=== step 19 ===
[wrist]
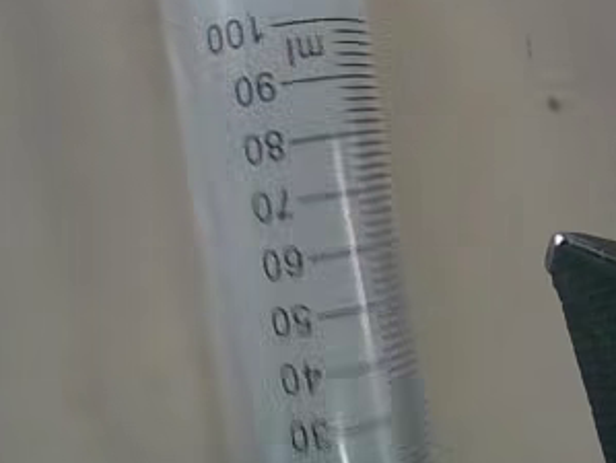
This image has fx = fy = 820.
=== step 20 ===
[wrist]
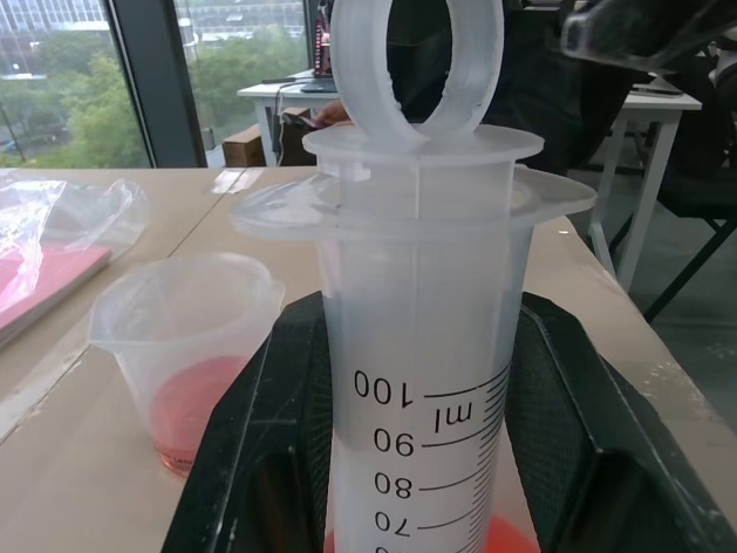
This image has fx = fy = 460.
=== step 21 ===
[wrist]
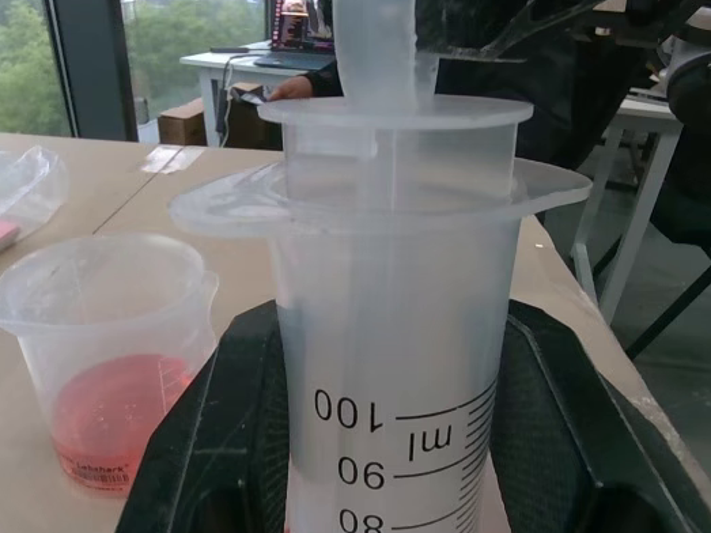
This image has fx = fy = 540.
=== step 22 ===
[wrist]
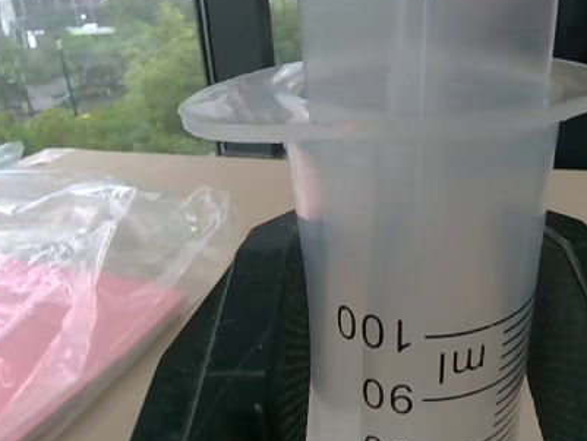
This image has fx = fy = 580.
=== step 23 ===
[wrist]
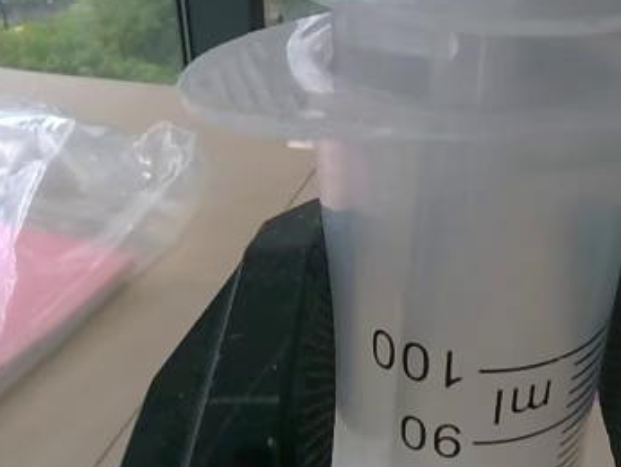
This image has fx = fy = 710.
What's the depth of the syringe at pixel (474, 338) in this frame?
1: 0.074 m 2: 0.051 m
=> 1
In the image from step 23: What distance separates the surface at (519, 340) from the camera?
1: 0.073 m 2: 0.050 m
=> 1
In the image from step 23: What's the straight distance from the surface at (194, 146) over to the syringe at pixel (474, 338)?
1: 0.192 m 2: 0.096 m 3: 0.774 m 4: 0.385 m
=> 4
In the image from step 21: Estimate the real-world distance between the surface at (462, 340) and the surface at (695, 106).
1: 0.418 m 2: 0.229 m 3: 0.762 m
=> 2
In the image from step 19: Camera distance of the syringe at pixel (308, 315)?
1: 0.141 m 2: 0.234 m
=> 1
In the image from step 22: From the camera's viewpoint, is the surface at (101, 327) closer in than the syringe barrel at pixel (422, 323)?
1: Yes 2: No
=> 2
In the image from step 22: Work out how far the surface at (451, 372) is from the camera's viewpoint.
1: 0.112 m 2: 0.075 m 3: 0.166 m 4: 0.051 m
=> 2
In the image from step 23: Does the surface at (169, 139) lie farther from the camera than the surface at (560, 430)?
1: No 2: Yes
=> 2
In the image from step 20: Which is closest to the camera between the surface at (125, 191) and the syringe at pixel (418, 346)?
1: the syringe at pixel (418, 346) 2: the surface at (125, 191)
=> 1
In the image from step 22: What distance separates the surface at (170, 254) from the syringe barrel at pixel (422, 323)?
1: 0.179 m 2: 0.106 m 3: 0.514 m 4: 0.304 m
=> 4
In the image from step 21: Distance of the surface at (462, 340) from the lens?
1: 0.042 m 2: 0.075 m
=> 2
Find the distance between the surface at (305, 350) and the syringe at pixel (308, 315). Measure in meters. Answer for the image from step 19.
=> 0.006 m
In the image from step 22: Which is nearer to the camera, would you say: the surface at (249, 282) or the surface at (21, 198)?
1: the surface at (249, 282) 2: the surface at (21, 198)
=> 1
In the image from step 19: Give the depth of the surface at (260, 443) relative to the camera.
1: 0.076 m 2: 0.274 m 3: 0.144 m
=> 3
